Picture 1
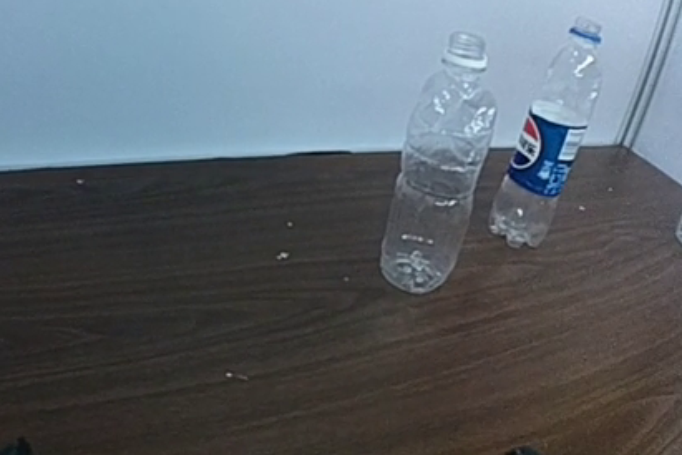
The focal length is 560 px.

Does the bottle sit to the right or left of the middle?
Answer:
right
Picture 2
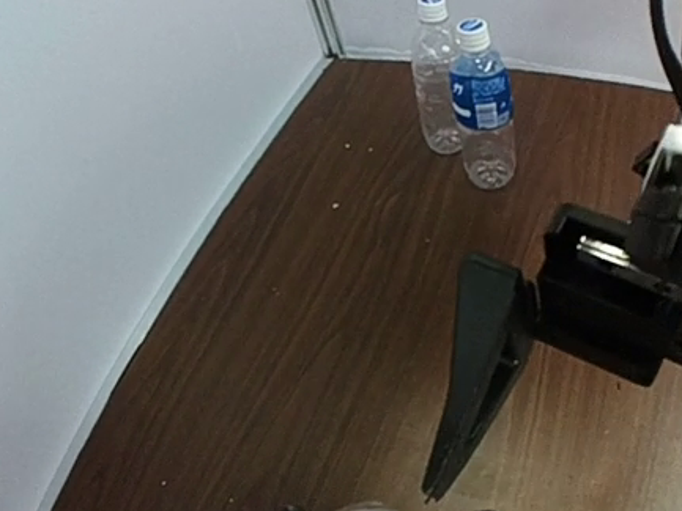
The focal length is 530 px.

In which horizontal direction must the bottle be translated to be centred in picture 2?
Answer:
left
